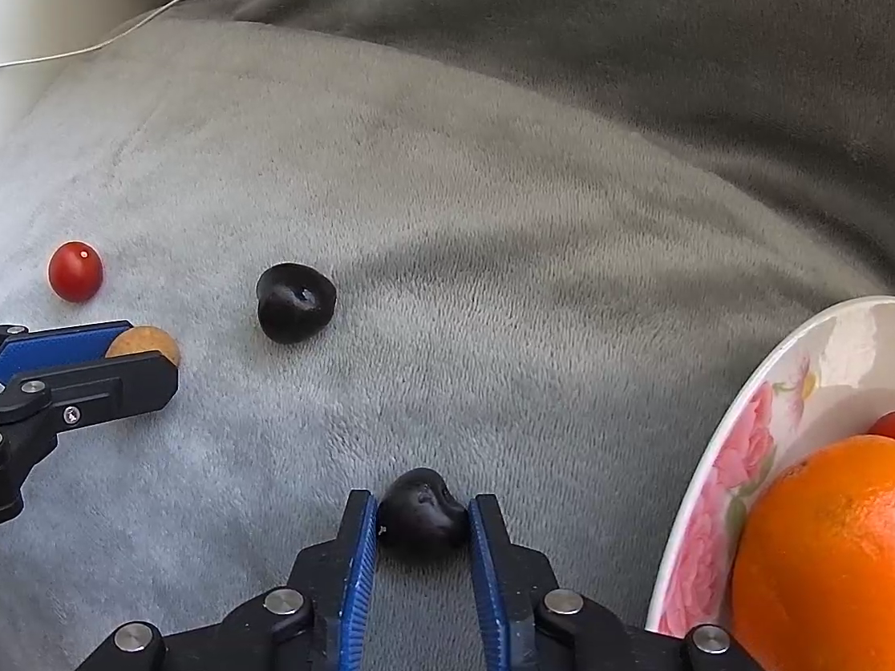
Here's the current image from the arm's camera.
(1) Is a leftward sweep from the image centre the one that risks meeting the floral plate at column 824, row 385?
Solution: no
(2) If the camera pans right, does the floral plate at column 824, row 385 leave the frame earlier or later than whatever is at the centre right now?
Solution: later
